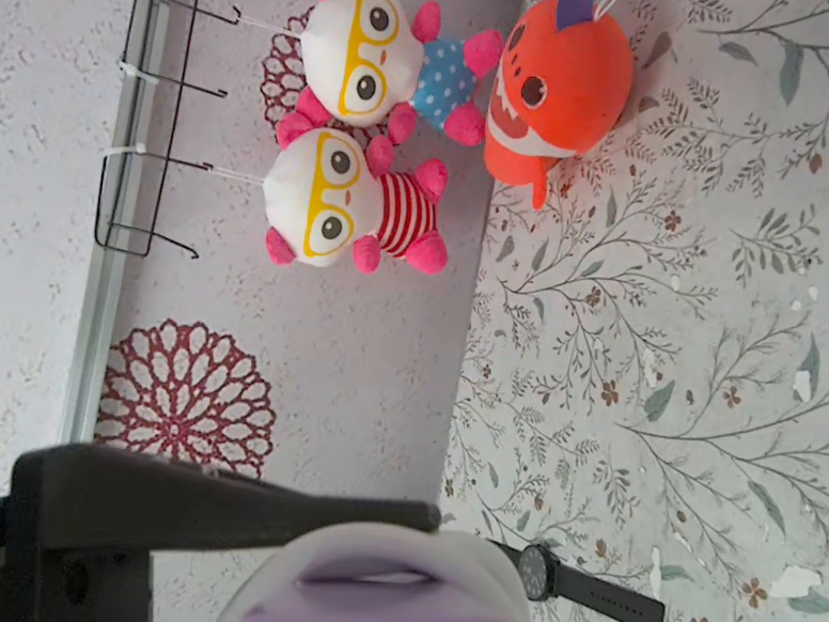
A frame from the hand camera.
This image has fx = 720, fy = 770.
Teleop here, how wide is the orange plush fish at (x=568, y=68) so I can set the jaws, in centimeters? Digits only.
10.0
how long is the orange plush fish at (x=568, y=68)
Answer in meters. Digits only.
0.162
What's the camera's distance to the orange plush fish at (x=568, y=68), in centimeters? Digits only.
52.4
